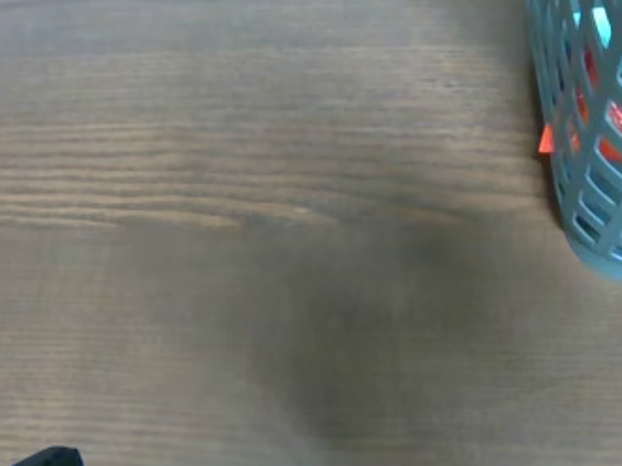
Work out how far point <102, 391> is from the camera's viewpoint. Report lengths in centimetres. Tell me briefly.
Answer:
Estimated at 34.7 cm.
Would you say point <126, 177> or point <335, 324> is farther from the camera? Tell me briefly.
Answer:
Point <126, 177> is farther.
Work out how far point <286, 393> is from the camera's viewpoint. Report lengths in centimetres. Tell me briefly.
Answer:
Looks like 33.2 cm.
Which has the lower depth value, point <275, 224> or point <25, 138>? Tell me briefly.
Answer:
Point <275, 224> is closer to the camera.
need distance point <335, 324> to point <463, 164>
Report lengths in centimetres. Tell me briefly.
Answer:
Roughly 13.2 cm.
